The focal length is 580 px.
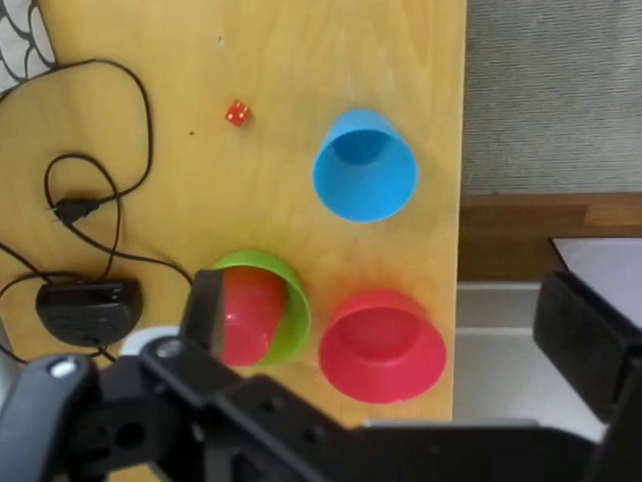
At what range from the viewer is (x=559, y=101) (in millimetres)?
1221

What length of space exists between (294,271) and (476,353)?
66.8 centimetres

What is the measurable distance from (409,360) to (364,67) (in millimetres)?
296

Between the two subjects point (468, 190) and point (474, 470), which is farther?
point (468, 190)

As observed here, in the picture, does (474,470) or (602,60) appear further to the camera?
(602,60)

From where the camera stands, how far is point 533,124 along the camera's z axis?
1246 mm

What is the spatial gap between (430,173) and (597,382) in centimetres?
38.8

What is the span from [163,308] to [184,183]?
146 mm

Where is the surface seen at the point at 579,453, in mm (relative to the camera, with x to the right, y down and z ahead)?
(39, 32, 93)

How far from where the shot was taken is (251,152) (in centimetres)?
51.0

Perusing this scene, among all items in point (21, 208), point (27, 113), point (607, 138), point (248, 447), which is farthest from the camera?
point (607, 138)

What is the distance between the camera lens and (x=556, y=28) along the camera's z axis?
1.151m

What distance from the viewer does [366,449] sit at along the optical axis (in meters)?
0.080

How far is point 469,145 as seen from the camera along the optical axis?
4.176ft

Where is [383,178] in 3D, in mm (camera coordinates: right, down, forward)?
(50, -51, 477)

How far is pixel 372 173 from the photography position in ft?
1.611

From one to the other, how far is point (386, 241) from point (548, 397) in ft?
2.003

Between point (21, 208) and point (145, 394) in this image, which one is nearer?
point (145, 394)

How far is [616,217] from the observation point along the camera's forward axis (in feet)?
4.363

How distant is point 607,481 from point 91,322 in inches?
21.51

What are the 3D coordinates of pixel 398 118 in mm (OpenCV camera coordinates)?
(64, -102, 490)

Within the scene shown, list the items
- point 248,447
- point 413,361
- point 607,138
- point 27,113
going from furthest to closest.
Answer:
point 607,138 → point 413,361 → point 27,113 → point 248,447

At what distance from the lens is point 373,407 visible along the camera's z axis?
657 millimetres
